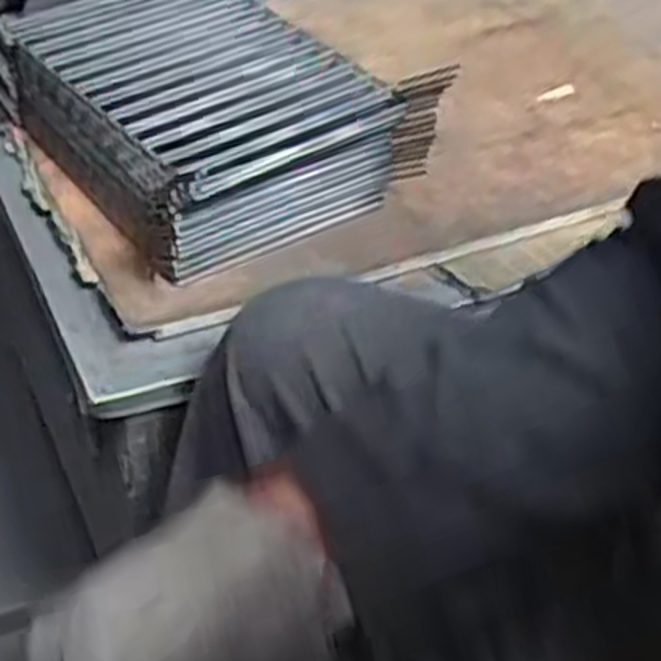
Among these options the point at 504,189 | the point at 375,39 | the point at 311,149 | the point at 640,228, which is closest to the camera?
the point at 640,228

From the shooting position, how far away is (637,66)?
0.98 meters

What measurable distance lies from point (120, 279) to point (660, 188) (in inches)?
14.37

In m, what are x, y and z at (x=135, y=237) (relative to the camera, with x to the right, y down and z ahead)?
(-0.133, -0.062, 0.704)

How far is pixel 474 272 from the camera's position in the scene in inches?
30.33

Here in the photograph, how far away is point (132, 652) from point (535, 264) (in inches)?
20.27

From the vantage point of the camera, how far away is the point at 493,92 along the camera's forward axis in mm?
916

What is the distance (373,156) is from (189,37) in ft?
0.55

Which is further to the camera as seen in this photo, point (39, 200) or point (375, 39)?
point (375, 39)

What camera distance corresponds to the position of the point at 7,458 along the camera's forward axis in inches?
43.39

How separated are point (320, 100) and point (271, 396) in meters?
0.27

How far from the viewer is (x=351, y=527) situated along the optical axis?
0.38 m

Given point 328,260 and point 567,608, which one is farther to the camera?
point 328,260

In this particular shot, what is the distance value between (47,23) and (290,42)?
178 millimetres

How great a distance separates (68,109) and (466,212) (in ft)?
0.98

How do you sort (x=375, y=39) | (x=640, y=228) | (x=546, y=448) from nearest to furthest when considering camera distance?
(x=546, y=448) < (x=640, y=228) < (x=375, y=39)

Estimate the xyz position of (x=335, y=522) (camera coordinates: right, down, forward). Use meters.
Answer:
(0.001, 0.070, 0.376)

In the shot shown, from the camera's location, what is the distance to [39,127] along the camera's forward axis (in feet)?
2.55

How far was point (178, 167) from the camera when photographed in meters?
0.67

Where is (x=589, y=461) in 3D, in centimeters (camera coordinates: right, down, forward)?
(10.0, 5.2, 41.3)

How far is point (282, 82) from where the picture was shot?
0.75m

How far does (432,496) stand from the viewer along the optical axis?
396 mm

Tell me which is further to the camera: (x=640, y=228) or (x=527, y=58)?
(x=527, y=58)
